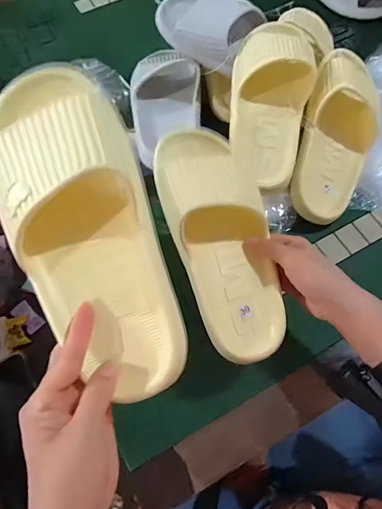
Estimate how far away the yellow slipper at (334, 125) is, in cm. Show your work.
Opposite edges: (356, 54), (320, 225)
True size parallel to the image plane ≈ 23.9 cm
Size in the image = √((356 − 320)² + (225 − 54)²) = 175 px
Focal length ≈ 370 px
Distance from the camera = focal length × true size / size in the image = 370 × 23.9 / 175 = 50.5 cm
